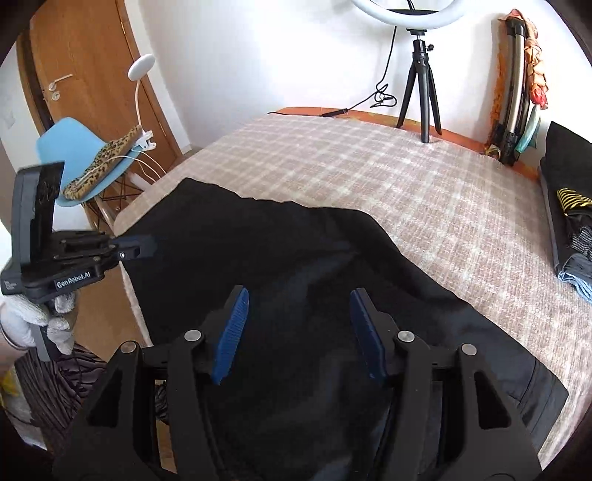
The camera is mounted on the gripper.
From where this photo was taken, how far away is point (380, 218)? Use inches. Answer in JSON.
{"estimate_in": 10.2}
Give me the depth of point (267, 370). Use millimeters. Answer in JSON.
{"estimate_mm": 169}
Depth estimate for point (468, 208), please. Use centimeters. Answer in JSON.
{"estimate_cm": 24.1}
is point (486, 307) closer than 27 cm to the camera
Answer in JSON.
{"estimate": true}
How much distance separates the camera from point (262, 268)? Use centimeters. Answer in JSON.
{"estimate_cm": 24.3}
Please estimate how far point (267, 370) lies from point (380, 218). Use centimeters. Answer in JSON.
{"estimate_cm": 20.5}
